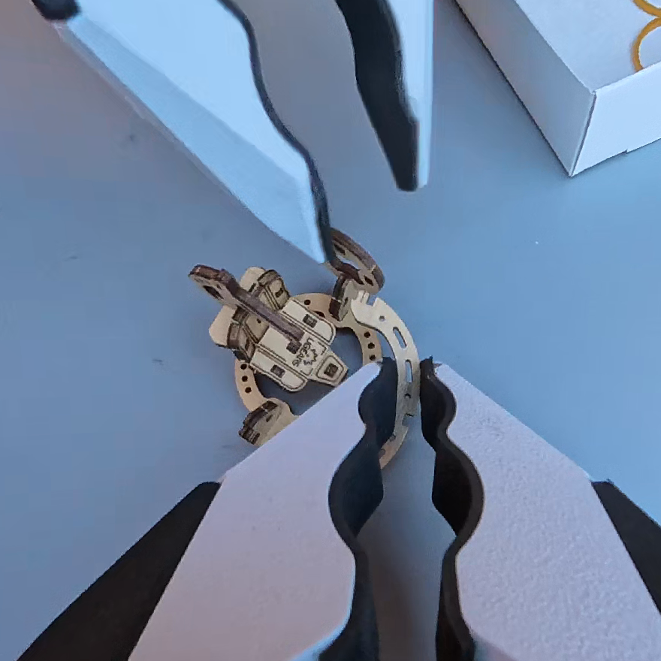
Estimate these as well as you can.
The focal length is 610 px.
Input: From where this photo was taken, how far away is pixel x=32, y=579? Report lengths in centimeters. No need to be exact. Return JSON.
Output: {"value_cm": 17}
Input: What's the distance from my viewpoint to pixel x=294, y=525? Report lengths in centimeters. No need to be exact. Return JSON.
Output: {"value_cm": 9}
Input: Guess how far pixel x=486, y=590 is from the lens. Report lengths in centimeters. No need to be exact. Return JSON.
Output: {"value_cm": 7}
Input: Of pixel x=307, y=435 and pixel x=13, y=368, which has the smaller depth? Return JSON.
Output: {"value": "pixel x=307, y=435"}
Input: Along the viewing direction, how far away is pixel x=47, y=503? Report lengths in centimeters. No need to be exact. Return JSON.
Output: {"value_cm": 17}
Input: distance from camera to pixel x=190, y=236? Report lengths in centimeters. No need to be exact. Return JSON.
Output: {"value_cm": 20}
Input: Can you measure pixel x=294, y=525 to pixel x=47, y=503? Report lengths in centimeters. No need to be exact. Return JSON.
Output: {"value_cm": 11}
